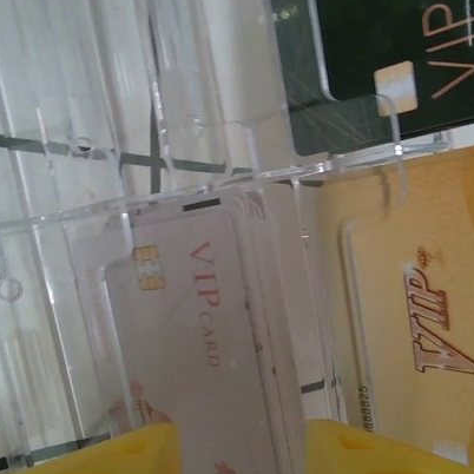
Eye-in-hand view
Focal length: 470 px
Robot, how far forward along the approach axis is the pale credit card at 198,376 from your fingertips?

0.025m

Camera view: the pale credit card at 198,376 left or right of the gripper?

Left

